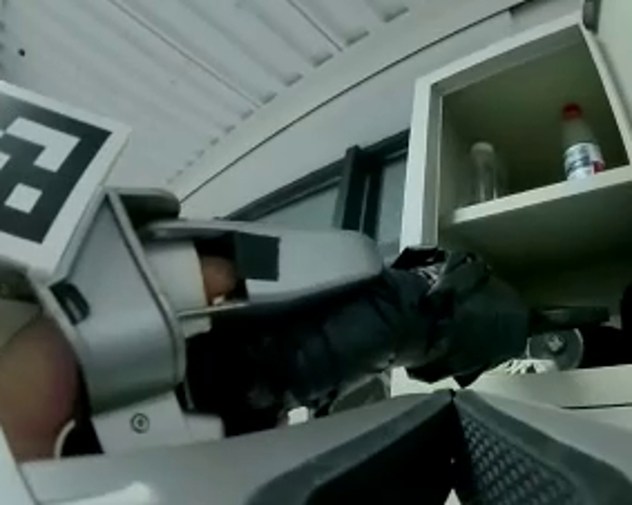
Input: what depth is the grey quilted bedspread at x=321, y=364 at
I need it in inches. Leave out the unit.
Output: no grey quilted bedspread in view
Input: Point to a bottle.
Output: x=579, y=141
